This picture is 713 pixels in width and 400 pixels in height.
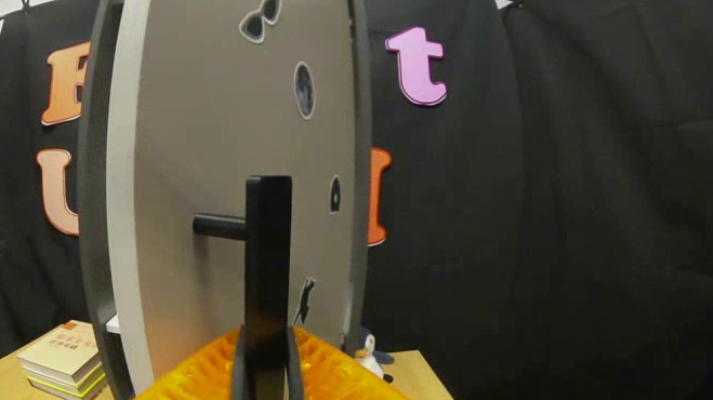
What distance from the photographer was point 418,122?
961mm

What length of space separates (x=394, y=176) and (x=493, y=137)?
1.127ft

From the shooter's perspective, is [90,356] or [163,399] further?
[90,356]

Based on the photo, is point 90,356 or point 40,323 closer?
point 90,356

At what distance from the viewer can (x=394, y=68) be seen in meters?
0.947

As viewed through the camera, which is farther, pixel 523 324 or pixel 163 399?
pixel 523 324

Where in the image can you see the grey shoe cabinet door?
[212, 137]

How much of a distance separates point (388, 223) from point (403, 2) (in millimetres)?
774

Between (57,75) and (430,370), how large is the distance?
1.408 metres

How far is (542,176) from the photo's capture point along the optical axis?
98.5 centimetres

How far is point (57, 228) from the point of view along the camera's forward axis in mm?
727

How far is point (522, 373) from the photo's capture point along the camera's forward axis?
3.174 ft

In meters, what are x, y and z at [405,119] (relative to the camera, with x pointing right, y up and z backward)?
(0.142, 0.250, -0.956)

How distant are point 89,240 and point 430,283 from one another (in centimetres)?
86.5

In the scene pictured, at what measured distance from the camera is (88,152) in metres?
0.322

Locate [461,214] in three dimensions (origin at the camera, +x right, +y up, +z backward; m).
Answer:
(0.303, -0.049, -0.987)

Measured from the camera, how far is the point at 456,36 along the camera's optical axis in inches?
38.46

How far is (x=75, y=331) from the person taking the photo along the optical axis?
0.567 meters
